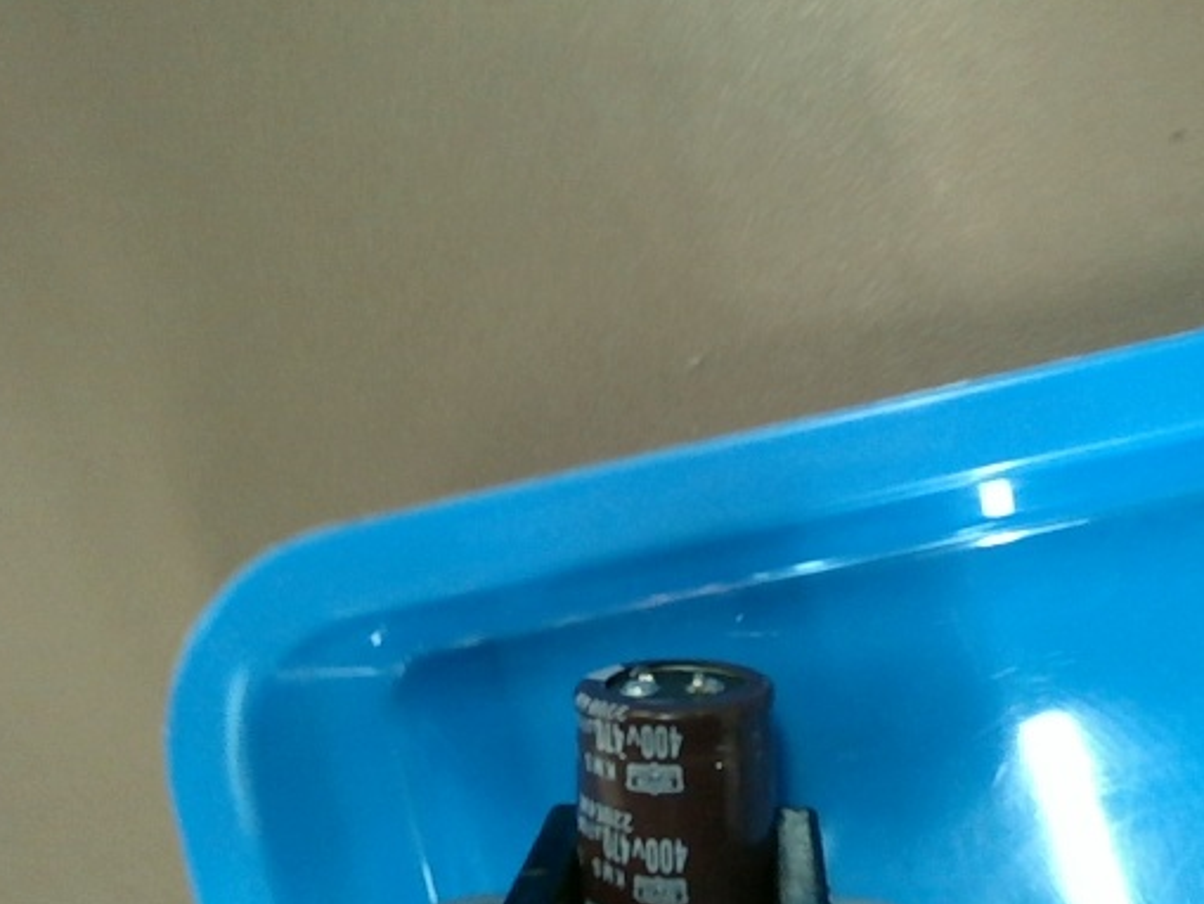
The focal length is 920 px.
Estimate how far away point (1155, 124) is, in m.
0.153
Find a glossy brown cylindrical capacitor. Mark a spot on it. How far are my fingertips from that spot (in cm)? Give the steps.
Where the fingertips would meet: at (680, 891), depth ≈ 16.4 cm
Glossy brown cylindrical capacitor: at (675, 741), depth ≈ 12.7 cm
Ahead = object depth − fingertip depth = 12.7 − 16.4 = -3.7 cm
Right of the fingertips ≈ 0.2 cm
Down from the fingertips ≈ -3.5 cm
Straight-line distance = √(ahead² + right² + down²) = √((-3.7)² + 0.2² + (-3.5)²) = 5.1 cm
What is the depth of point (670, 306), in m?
0.164
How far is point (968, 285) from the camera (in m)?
0.158
